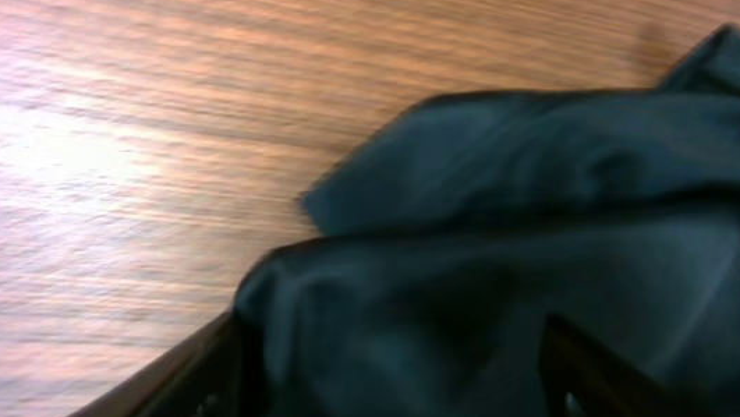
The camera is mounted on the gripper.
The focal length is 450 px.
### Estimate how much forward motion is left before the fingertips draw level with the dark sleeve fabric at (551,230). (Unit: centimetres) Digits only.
2.6

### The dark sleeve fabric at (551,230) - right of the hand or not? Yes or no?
Yes

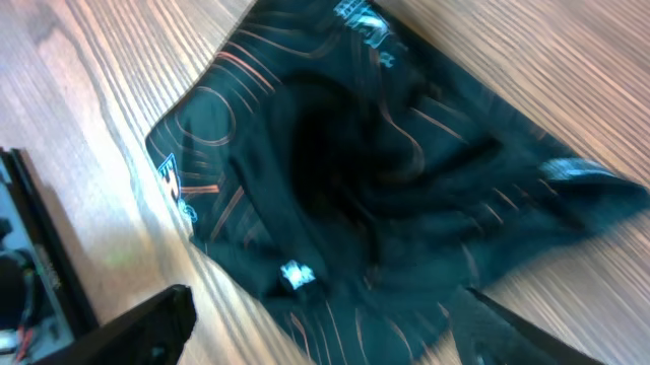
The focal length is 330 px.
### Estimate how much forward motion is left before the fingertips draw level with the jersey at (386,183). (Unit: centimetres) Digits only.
10.9

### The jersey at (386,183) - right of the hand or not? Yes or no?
Yes

